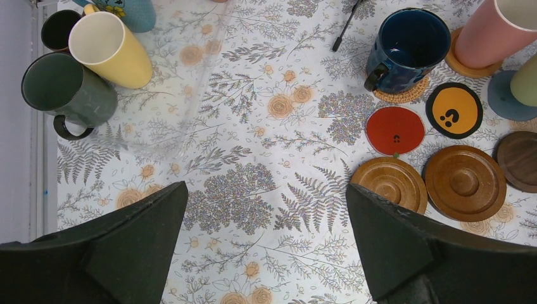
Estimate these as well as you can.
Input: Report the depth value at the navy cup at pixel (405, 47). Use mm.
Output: 413 millimeters
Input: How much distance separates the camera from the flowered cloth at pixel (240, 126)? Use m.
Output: 0.434 meters
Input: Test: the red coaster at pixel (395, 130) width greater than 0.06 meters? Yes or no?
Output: yes
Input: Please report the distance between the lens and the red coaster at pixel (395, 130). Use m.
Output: 0.413 meters
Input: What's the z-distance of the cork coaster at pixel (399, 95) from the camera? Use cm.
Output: 42.1 centimeters
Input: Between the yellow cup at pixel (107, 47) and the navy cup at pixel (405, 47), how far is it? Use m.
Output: 0.455 meters
